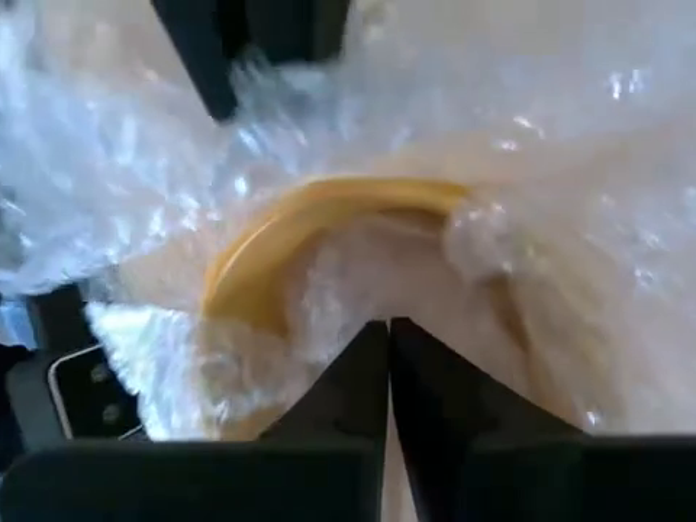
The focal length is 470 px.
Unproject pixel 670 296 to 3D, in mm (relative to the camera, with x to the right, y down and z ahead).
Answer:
(91, 10, 131)

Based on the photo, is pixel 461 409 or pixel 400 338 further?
pixel 400 338

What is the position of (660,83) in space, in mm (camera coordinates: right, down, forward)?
(91, -52, 136)

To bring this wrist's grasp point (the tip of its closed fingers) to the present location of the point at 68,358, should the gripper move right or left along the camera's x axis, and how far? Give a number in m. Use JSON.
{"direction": "left", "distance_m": 0.123}

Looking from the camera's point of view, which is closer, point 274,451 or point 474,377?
point 274,451

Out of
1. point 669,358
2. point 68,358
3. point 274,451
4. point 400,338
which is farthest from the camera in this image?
point 68,358

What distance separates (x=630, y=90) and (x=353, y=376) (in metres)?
0.123

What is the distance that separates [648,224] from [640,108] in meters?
0.034

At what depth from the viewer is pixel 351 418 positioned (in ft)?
0.200

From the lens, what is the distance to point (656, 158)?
133 millimetres

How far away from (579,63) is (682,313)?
79 mm

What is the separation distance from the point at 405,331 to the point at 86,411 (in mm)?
154

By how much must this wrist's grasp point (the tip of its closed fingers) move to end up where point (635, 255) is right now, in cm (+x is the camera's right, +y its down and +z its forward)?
(7.0, -2.0, 2.2)

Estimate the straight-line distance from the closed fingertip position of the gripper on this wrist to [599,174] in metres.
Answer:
0.079

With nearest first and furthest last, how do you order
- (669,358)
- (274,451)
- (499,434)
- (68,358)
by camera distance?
(274,451), (499,434), (669,358), (68,358)

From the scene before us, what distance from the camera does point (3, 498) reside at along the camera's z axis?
35mm

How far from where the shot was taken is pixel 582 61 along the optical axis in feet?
0.462

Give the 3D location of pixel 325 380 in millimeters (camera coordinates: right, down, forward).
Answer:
(-3, 18, 72)

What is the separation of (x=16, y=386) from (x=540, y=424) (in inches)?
7.80

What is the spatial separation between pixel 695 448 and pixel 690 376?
121 mm

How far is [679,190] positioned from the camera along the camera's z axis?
13.1 centimetres

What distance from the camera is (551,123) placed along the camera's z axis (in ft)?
0.451

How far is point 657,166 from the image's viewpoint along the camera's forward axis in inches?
5.21

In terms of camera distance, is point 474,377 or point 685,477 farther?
point 474,377

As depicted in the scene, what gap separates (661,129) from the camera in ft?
0.439

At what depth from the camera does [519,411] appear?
0.207ft

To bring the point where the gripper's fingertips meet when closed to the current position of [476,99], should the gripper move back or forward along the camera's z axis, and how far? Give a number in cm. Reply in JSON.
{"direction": "forward", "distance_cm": 3.5}
